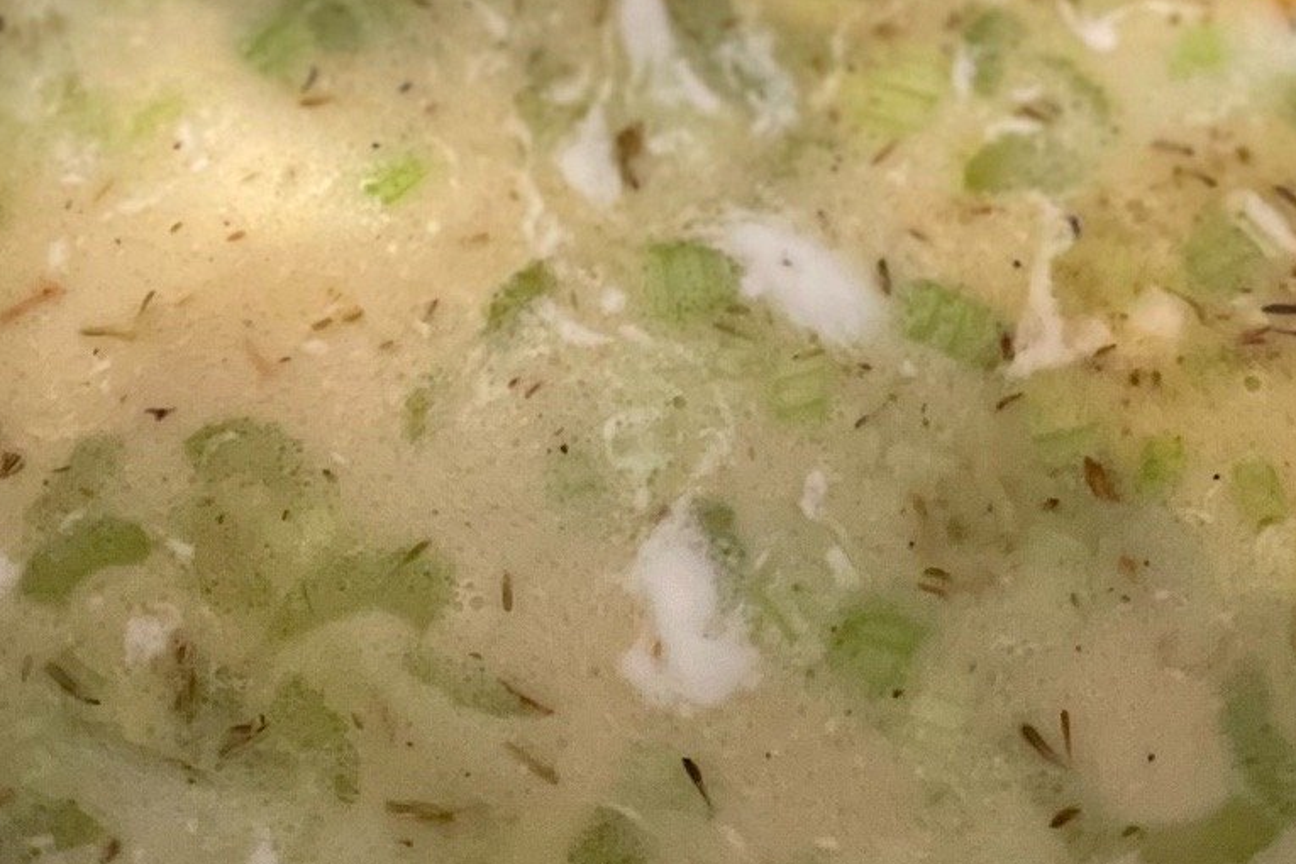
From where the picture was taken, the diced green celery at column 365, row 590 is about 379 millimeters away.
